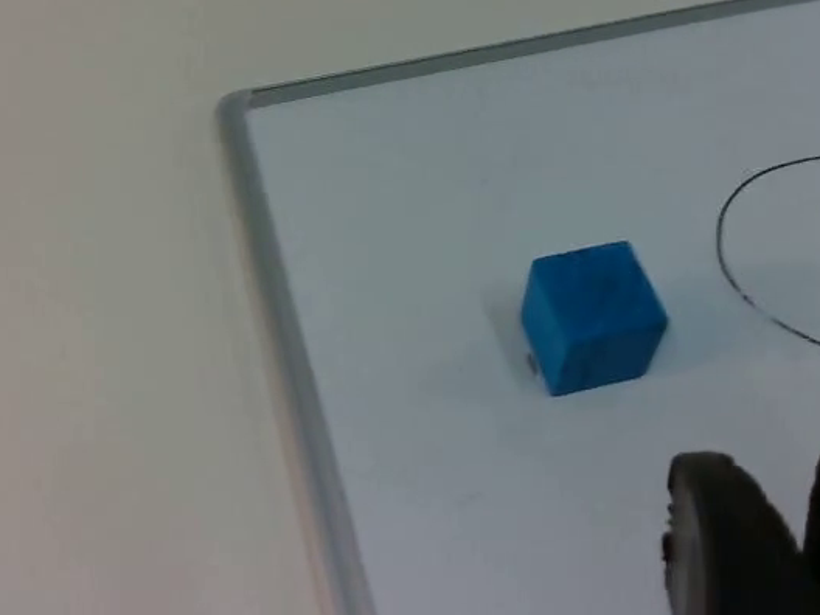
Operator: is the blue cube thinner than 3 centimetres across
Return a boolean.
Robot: False
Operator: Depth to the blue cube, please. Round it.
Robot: Roughly 43 centimetres.
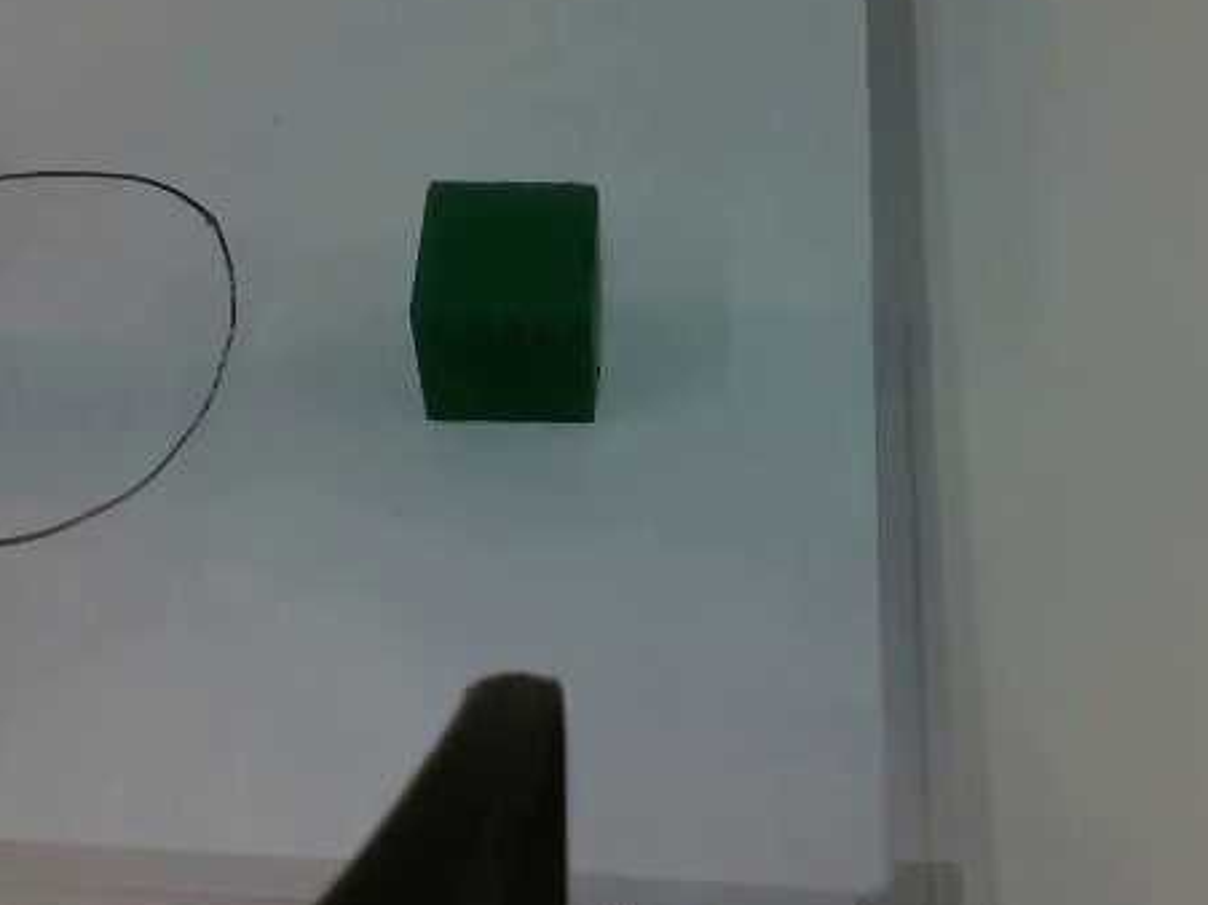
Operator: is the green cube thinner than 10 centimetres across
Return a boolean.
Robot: True
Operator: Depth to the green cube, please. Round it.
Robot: Roughly 43 centimetres.
